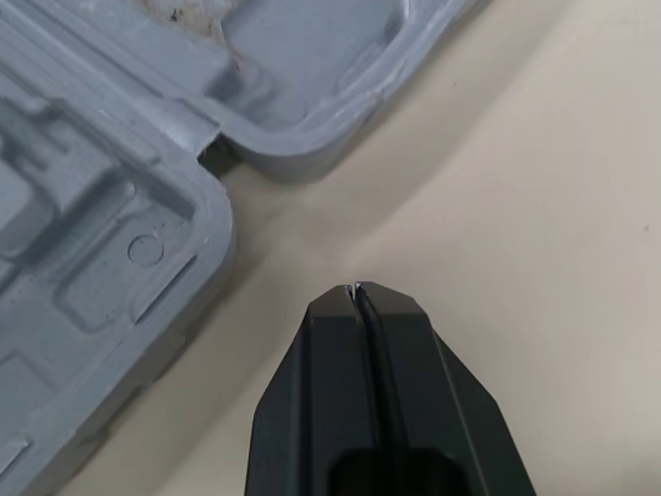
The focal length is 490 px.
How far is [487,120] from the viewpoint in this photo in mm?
132

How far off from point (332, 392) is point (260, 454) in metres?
0.01

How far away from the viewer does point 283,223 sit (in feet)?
0.39

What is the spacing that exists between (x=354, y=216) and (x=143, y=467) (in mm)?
74

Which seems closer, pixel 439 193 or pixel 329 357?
pixel 329 357

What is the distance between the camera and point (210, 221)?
0.334ft

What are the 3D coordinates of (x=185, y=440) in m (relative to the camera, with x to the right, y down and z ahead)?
(-0.032, 0.042, 0.104)

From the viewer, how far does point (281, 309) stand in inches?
4.44

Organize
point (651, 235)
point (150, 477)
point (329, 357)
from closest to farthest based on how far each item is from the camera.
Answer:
point (329, 357), point (150, 477), point (651, 235)

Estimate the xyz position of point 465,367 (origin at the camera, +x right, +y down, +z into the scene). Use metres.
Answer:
(0.019, 0.017, 0.070)

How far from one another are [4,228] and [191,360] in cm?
5.0

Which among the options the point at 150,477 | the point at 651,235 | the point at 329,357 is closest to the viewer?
the point at 329,357

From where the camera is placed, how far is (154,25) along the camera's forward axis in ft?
0.43

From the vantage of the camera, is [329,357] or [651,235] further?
[651,235]

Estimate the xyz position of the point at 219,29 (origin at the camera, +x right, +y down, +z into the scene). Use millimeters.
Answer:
(-31, -61, 136)

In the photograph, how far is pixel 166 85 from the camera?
117 millimetres

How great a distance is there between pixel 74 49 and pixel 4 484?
3.84 inches

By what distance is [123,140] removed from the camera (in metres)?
0.11

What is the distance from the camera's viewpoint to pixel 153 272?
109mm

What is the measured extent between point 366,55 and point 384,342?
0.307ft

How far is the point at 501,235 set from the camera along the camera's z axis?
0.399ft

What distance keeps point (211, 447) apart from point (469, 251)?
0.07 metres

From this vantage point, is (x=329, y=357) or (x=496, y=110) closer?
(x=329, y=357)
